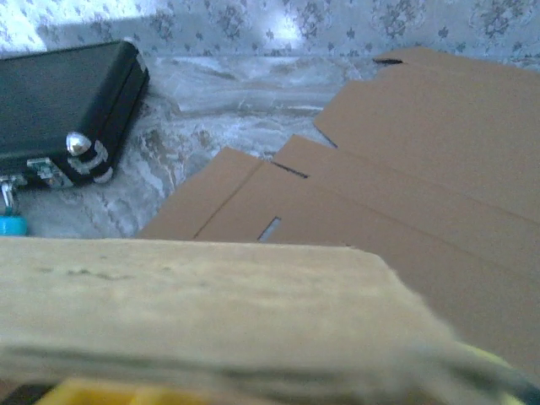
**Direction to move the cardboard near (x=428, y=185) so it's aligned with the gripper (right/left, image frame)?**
left

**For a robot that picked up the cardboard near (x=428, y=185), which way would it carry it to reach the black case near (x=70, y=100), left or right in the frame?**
left

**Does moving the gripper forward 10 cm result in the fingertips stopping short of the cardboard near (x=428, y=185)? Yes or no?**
yes

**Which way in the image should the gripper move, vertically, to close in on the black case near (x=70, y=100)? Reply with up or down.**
up

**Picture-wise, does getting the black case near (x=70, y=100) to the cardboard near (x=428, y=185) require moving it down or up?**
down

